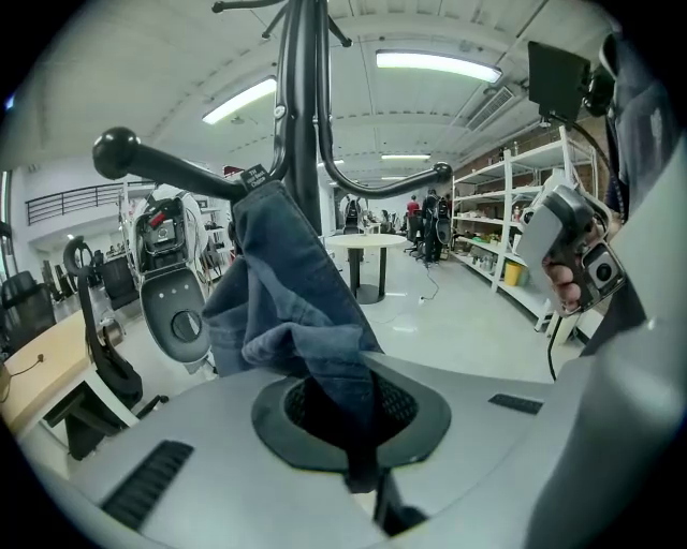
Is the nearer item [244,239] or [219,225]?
[244,239]

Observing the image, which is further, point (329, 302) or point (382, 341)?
point (382, 341)

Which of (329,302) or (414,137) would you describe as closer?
(329,302)

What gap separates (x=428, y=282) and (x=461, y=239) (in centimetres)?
152.1

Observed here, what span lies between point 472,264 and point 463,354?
213.4 cm

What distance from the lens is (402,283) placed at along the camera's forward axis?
2474 mm

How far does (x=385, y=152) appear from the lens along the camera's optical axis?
3.662 m

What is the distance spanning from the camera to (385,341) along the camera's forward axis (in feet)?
4.666

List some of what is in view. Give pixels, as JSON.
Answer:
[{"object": "coat rack", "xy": [305, 108]}, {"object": "cap", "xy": [289, 300]}]

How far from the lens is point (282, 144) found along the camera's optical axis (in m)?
0.118

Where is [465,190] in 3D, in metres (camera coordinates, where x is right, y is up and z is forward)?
(2.877, 1.938, 3.040)

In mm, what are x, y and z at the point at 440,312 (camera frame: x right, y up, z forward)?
(1150, -478, 1715)

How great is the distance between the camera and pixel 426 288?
7.392 ft

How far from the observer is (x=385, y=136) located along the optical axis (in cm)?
284.2

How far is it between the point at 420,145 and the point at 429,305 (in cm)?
378.4

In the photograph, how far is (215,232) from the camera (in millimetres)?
2665

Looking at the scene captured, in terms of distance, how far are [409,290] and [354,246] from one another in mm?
1185

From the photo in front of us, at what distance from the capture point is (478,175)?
218.4 centimetres
